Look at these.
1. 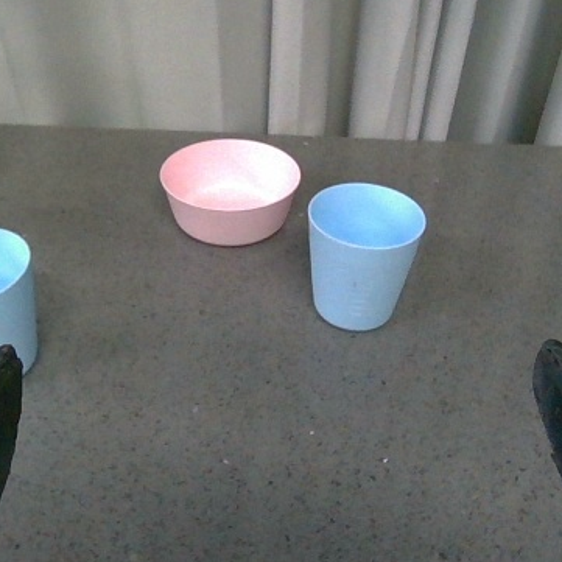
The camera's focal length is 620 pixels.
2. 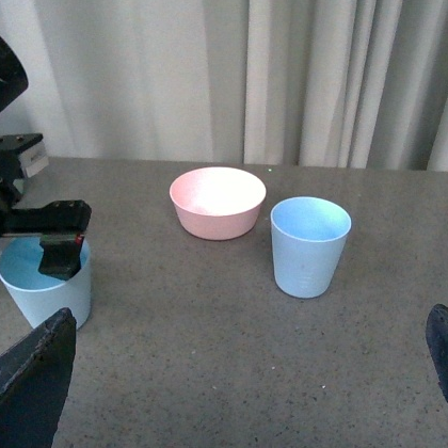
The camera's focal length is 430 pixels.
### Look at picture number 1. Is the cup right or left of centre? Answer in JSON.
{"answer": "right"}

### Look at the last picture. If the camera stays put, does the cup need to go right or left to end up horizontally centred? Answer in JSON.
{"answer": "left"}

